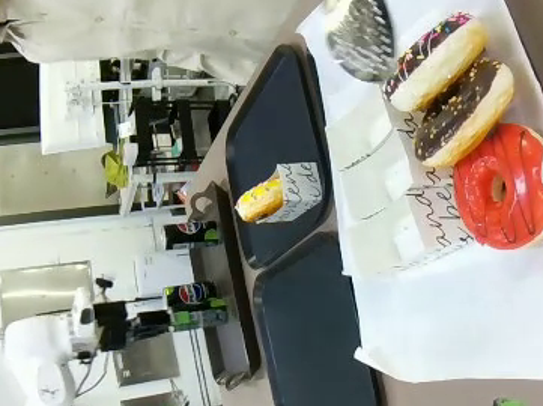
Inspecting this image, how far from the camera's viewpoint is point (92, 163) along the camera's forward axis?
15.103ft

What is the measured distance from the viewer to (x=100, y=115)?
3.242 meters

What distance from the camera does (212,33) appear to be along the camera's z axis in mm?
843

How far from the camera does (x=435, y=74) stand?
37.2 cm

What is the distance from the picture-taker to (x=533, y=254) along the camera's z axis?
0.364m

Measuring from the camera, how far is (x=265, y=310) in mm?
891

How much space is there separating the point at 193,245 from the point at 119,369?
11.650 ft

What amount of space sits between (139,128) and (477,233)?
10.717ft

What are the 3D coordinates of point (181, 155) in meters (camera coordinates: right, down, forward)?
(-0.598, -0.317, 3.573)

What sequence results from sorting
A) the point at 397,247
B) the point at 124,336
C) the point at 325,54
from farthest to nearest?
the point at 124,336 > the point at 325,54 > the point at 397,247

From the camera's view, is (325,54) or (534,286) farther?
(325,54)

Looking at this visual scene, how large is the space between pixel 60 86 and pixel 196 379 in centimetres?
262.5

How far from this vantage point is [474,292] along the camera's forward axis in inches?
16.56

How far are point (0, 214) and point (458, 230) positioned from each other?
454.0 cm

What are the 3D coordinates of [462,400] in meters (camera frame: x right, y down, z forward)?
(0.178, 0.184, 0.464)

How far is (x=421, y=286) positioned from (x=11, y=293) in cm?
436.7

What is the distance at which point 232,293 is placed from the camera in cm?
100.2

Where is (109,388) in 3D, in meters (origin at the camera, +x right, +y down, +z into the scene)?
(-1.359, 1.485, 4.159)

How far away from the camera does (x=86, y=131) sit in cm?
319.9

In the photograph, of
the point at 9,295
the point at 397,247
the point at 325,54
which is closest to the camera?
the point at 397,247

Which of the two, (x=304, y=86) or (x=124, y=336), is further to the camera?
(x=124, y=336)

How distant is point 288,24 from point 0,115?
14.444ft

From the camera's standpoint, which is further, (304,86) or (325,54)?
(304,86)
